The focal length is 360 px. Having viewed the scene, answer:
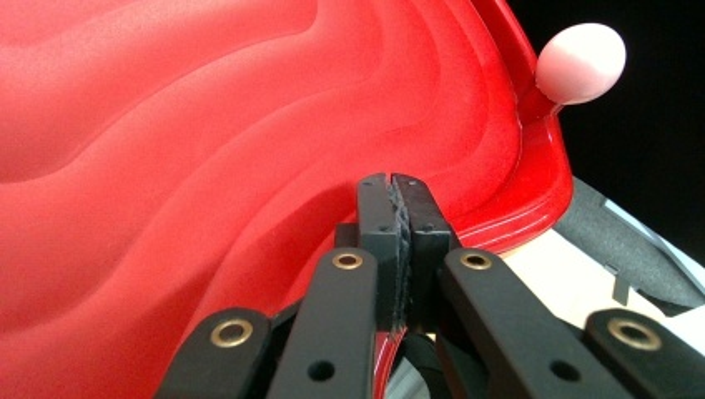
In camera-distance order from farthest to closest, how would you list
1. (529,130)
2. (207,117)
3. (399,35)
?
(529,130) > (399,35) > (207,117)

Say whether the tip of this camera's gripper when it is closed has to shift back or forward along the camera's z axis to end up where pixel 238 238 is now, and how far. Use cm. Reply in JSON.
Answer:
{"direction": "back", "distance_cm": 2.1}

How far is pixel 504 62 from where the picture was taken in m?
0.168

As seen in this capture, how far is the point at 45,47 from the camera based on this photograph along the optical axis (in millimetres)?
76

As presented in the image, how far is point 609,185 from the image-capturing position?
1251mm

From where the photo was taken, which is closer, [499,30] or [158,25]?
[158,25]

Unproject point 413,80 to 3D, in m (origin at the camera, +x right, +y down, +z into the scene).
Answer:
(0.022, -0.044, 0.134)

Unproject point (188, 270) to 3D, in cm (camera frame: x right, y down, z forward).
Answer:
(-3.9, 1.7, 8.5)

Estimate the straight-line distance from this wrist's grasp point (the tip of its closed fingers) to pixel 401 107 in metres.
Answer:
0.044

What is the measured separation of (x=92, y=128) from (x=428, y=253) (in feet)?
0.258

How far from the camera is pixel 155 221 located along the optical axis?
3.29 inches

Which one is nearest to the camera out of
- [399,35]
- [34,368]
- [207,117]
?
[34,368]

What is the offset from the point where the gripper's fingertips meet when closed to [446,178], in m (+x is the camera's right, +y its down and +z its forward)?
(0.025, -0.015, 0.021)

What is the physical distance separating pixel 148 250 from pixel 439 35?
13.0 centimetres

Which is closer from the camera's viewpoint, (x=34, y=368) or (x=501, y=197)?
(x=34, y=368)

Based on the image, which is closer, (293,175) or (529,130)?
(293,175)

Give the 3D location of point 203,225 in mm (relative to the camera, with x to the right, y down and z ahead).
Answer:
(-36, 6, 88)

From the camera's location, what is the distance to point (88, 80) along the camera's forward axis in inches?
3.09

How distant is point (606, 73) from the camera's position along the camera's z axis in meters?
0.136

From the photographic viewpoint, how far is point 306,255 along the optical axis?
0.091 m

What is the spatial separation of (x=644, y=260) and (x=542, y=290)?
1.145 metres

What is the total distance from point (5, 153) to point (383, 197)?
0.257ft

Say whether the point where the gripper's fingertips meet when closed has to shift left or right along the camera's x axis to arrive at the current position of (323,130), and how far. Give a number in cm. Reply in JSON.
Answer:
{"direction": "left", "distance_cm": 1.9}

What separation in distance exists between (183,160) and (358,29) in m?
0.074

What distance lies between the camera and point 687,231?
1218mm

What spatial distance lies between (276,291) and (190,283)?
0.020 m

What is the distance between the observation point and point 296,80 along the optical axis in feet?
0.359
